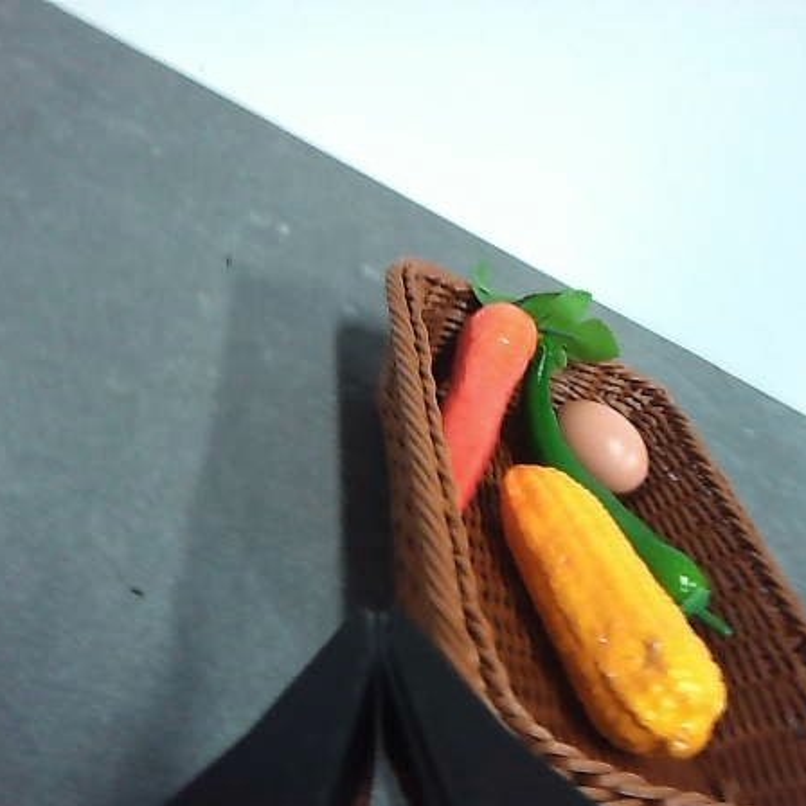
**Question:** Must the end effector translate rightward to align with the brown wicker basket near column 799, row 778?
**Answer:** Yes.

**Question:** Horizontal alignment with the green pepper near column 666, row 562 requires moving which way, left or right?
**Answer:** I'd say right.

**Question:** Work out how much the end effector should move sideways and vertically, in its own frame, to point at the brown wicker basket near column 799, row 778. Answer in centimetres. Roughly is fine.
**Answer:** Move the gripper 16 centimetres right and 16 centimetres down.

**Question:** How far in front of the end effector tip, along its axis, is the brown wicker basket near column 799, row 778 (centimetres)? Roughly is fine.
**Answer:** Roughly 14 centimetres ahead of the tips.

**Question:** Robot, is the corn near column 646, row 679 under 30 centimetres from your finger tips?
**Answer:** Yes.

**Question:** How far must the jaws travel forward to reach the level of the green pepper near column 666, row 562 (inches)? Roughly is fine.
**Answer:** Roughly 9 inches ahead of the tips.

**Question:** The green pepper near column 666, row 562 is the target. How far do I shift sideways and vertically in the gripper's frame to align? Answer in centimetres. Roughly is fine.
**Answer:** Aligning the claw with the green pepper near column 666, row 562 in the tool frame takes 13 centimetres right and 11 centimetres down.

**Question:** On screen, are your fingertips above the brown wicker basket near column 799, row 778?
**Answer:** Yes.

